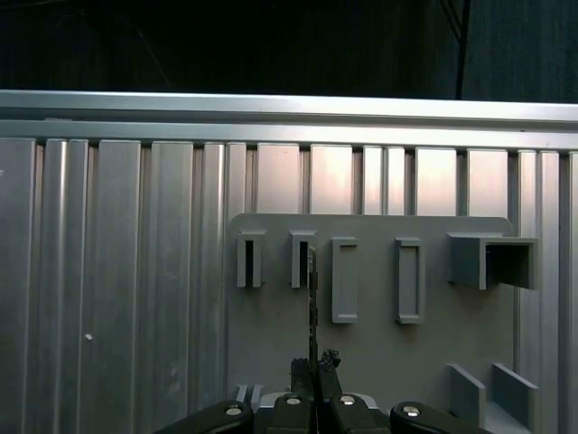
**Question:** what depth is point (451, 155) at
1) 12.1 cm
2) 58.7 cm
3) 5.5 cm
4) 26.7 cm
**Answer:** 4)

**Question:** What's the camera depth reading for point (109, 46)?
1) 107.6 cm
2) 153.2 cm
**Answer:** 1)

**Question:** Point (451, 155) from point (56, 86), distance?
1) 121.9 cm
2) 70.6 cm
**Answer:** 1)

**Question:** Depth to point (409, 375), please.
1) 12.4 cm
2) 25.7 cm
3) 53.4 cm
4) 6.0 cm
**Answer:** 2)

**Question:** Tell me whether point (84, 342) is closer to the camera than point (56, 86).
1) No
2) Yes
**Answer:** 2)

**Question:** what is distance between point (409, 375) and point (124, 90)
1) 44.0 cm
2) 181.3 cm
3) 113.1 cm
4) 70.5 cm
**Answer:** 3)

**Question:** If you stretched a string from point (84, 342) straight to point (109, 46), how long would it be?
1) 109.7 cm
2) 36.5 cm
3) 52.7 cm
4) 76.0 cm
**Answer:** 1)

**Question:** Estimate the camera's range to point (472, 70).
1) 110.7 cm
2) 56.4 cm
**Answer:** 1)

